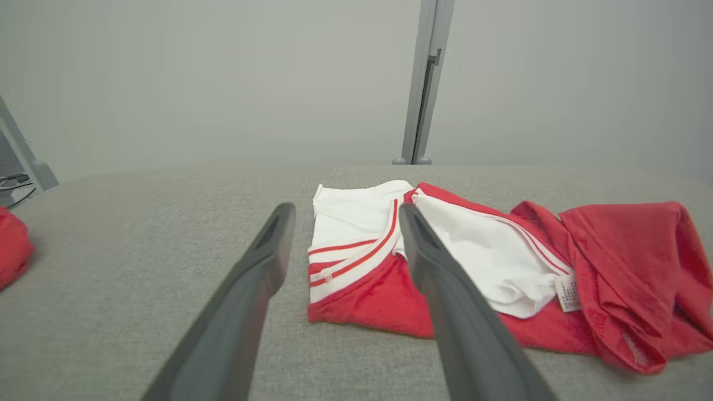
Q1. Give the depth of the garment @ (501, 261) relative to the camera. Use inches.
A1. ~8.9 in

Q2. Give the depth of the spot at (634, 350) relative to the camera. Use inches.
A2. ~6.5 in

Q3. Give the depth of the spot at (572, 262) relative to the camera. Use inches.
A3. ~8.1 in

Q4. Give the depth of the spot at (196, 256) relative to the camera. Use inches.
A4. ~9.6 in

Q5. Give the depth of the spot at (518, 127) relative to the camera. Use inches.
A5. ~27.5 in

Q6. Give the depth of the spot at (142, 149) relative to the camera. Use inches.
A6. ~26.7 in

